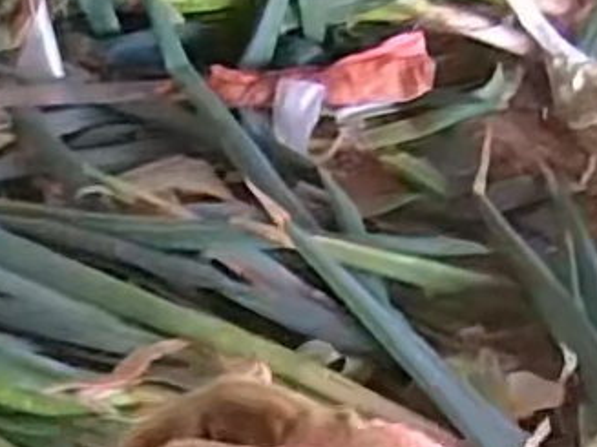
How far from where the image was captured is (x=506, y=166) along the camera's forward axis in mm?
894

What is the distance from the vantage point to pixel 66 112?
92.7 centimetres

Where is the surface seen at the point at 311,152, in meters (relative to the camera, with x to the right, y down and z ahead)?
(0.011, -0.063, 0.919)

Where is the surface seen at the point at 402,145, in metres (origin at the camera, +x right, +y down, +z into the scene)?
(0.094, -0.070, 0.930)

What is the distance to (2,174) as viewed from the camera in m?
0.92

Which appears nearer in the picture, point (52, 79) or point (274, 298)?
point (274, 298)

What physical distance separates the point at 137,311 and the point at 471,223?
292 mm

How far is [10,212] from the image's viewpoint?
2.849 feet

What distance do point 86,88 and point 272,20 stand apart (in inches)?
7.88

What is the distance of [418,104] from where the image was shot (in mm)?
939

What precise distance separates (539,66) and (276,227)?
32.7 centimetres

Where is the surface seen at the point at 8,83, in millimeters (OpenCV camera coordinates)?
(-281, -135, 1000)

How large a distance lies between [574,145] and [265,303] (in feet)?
1.02

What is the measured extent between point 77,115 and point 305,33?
0.22 meters

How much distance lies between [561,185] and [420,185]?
119 mm

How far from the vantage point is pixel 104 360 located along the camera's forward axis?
728 millimetres

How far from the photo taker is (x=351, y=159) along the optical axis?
36.05 inches

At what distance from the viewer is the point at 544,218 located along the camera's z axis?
0.86 meters

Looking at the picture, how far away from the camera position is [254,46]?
954 mm
